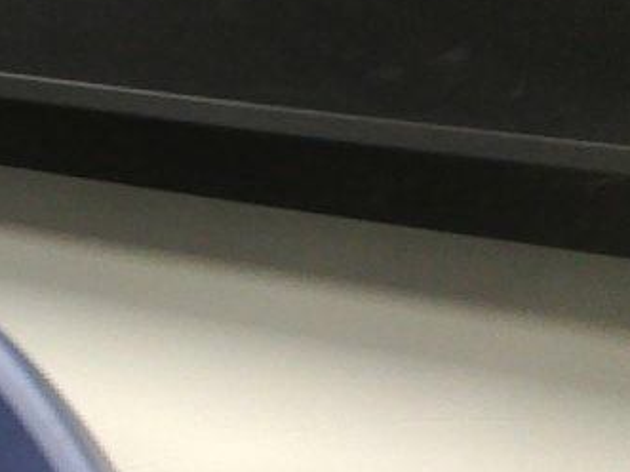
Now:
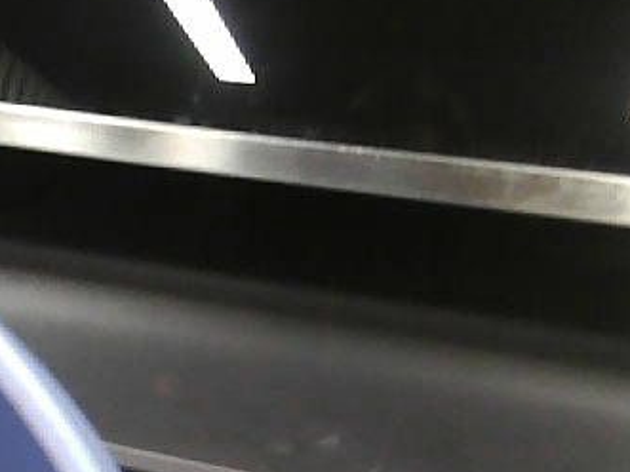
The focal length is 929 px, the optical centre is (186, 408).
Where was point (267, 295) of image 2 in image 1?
out of view
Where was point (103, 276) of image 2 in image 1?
out of view
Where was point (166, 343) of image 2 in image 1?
out of view
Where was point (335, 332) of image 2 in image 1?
out of view
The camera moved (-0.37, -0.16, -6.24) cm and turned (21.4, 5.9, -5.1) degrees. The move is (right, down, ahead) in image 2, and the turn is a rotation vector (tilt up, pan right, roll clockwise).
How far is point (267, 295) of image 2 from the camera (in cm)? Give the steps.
In image 1: out of view, so can't triangulate
Depth ≈ 37.3 cm
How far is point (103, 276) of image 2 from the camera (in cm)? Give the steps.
In image 1: out of view, so can't triangulate
Depth ≈ 38.4 cm
